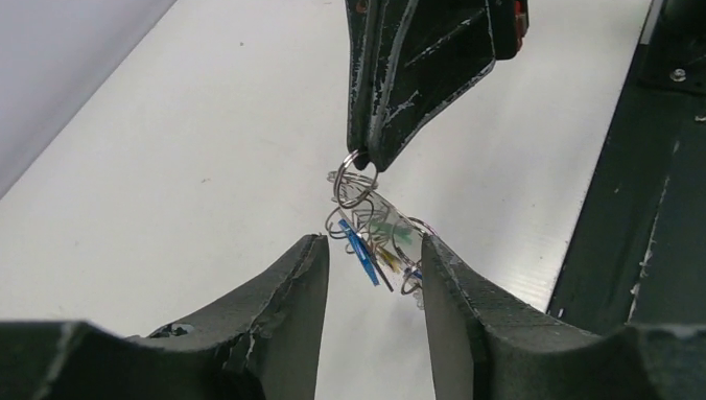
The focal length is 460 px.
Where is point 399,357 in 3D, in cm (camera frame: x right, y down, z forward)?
(4.1, 13.9, 40.2)

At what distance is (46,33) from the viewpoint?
2.056 feet

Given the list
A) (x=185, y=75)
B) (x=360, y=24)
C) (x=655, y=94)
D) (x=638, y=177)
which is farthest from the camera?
(x=185, y=75)

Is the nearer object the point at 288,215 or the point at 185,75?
the point at 288,215

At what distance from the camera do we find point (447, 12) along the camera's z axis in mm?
174

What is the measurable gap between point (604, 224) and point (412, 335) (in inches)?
8.06

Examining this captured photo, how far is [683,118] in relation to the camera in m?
0.429

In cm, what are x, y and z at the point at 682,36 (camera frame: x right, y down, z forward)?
(35.6, -17.7, 46.2)

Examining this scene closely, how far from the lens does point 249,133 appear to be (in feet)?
1.896

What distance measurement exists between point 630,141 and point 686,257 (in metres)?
0.125

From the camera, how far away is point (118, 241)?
55.3 cm

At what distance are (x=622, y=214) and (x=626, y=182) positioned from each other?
35mm

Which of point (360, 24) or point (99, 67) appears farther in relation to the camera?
point (99, 67)

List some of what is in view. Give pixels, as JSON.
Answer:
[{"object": "keys", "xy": [362, 248]}, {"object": "keyring", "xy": [353, 181]}]

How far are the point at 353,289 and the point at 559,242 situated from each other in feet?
0.650

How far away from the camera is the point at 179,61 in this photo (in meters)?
0.682

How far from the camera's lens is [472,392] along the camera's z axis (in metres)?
0.068

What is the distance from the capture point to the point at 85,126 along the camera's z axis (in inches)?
26.35
